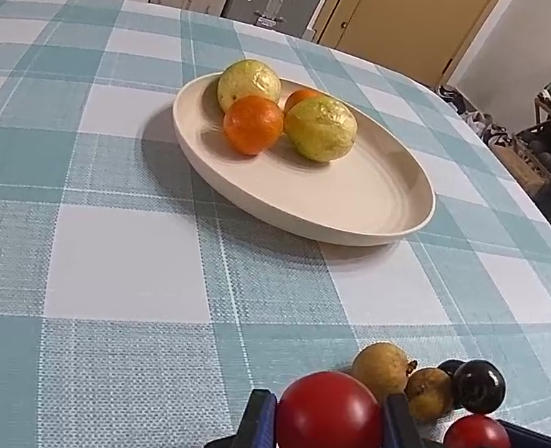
The camera is separated from the tomato at (328, 436) by 4 inches.
Point (231, 99) has a depth from the camera of 12 inches.
Point (542, 127) appears at a camera distance of 67 inches.
Point (140, 429) appears at a camera distance of 6 inches.
Of point (394, 429) and point (53, 335), the one with the larger depth is point (53, 335).
Along the camera's viewing axis, point (194, 24) is 20 inches out.
Looking through the camera, point (464, 375) is about 7 inches away.
